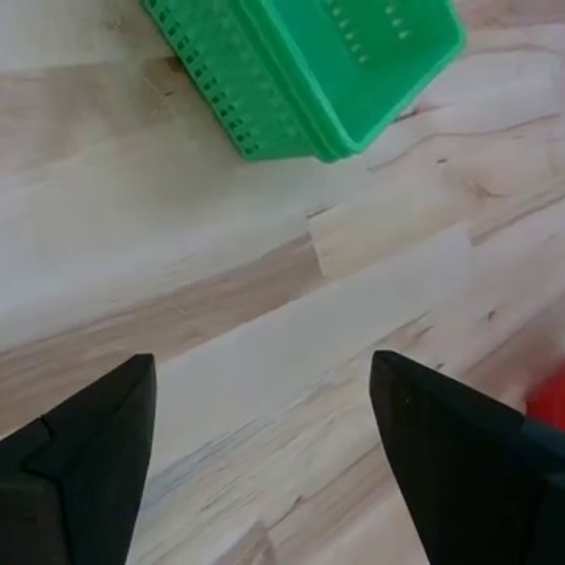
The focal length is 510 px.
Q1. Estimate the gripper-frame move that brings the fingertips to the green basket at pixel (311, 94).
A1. Right by 0.025 m; up by 0.059 m; forward by 0.106 m.

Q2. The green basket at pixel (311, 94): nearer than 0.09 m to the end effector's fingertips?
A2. No.

